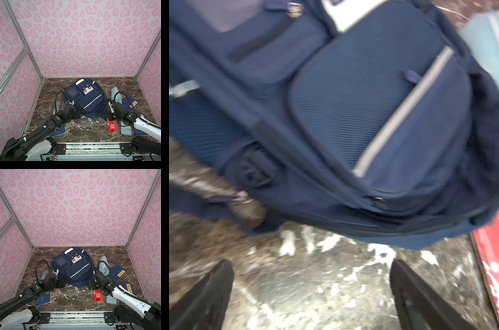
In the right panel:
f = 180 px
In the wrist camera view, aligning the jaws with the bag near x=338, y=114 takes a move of 3 centimeters right and 5 centimeters up.
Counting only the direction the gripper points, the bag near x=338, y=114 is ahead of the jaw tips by 12 centimeters.
